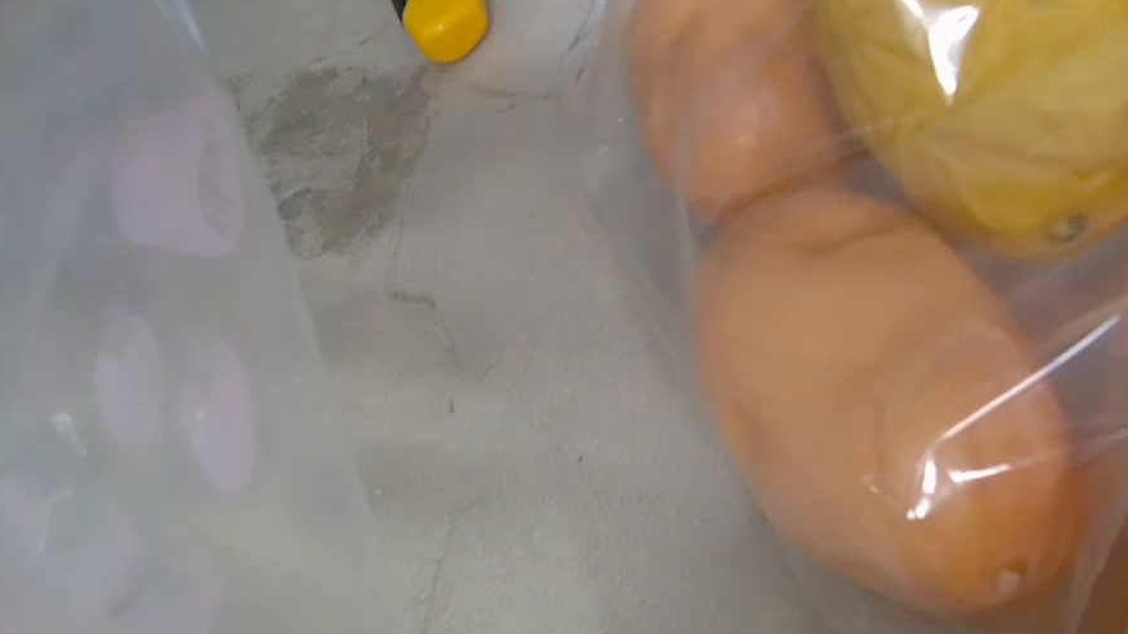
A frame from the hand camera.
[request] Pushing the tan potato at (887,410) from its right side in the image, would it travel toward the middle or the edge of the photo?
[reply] the middle
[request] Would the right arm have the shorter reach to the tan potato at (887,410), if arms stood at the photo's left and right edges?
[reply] yes
